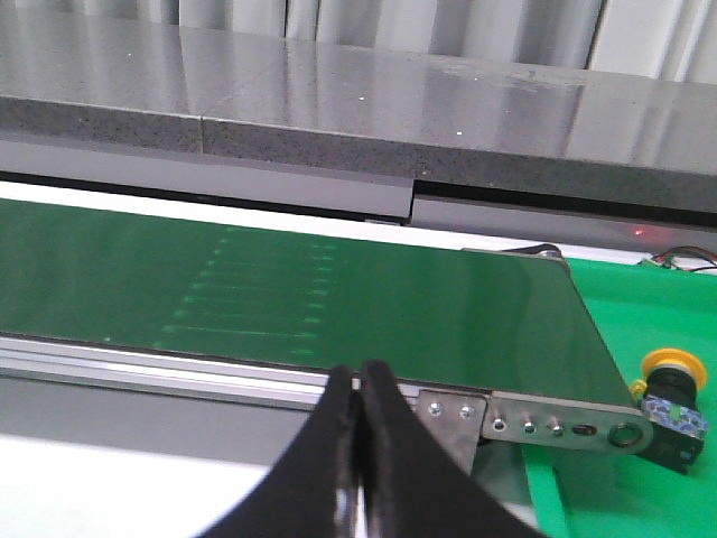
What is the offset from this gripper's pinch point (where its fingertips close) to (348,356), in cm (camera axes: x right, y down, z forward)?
(-0.6, 2.1, 17.0)

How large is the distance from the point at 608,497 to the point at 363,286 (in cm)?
18.1

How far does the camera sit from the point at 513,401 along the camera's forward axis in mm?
270

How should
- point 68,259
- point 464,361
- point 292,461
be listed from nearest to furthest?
point 292,461, point 464,361, point 68,259

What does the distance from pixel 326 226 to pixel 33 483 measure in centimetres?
35.1

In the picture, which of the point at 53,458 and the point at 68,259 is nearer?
the point at 53,458

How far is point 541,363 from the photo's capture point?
11.63 inches

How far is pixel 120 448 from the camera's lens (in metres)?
0.308

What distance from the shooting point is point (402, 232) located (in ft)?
1.907

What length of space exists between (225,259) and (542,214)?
364 mm

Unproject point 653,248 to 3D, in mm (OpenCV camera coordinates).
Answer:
(318, -8, 593)

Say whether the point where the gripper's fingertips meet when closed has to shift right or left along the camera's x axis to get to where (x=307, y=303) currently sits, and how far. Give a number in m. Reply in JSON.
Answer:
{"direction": "left", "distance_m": 0.031}

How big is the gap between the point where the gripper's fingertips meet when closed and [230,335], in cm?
18.9

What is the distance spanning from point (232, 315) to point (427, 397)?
0.116 metres

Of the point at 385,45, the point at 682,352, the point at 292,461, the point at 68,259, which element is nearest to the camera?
the point at 292,461

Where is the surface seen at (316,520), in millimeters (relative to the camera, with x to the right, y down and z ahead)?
(-4, 30, 63)

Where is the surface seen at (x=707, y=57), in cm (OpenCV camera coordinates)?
(66.8, -37.6, 105.3)

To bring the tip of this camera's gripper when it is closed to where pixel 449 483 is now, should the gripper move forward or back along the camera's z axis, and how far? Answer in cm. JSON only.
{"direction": "back", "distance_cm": 4.5}

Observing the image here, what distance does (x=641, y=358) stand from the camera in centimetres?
42.5

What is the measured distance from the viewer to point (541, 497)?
0.275 meters

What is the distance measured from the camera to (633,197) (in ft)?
1.801

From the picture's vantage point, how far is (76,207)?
40.6 centimetres

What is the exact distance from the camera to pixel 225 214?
0.579 m

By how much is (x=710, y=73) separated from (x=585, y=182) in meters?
0.745

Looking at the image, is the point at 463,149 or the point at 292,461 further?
the point at 463,149

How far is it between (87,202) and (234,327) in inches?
14.06
